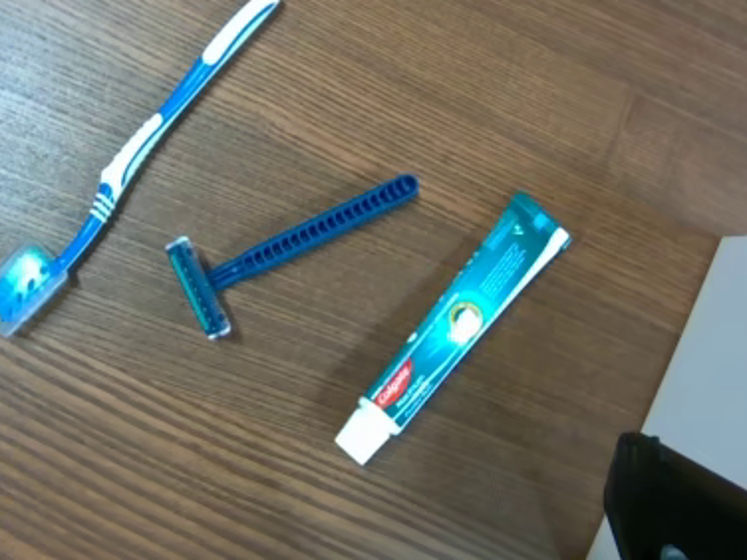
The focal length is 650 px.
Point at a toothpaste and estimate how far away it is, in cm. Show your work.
Position in the image: (527, 241)
Endpoints: (340, 444), (546, 215)
Span in the image = √((546 − 340)² + (444 − 215)²) = 308 px
True span ≈ 14.2 cm
Distance from the camera = focal length × true span ÷ span in the image = 650 × 14.2 ÷ 308 = 30.0 cm
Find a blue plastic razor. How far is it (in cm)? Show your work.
Position in the image: (394, 193)
Endpoints: (187, 293), (418, 187)
Span in the image = √((418 − 187)² + (293 − 187)²) = 254 px
True span ≈ 11.2 cm
Distance from the camera = focal length × true span ÷ span in the image = 650 × 11.2 ÷ 254 = 28.7 cm
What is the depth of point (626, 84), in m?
0.319
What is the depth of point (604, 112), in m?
0.316
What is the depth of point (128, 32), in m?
0.285
